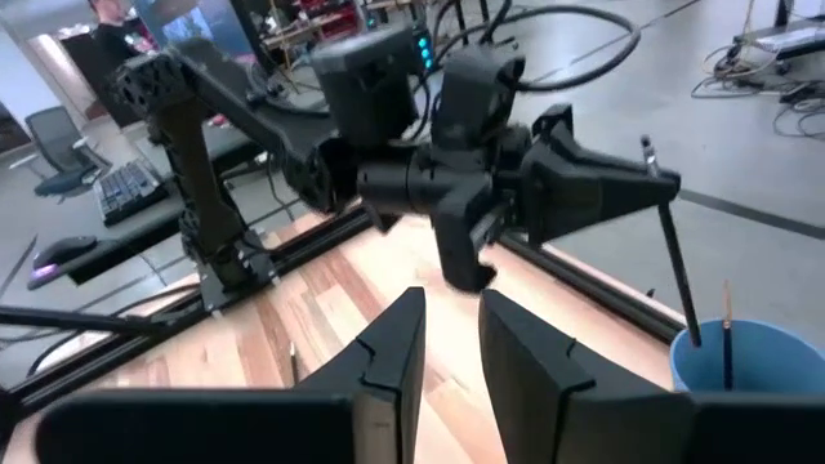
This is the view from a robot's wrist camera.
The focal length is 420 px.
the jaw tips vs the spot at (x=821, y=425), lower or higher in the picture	higher
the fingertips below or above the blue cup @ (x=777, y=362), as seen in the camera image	above
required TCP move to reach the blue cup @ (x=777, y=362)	right: 238 mm, then down: 126 mm, then forward: 138 mm
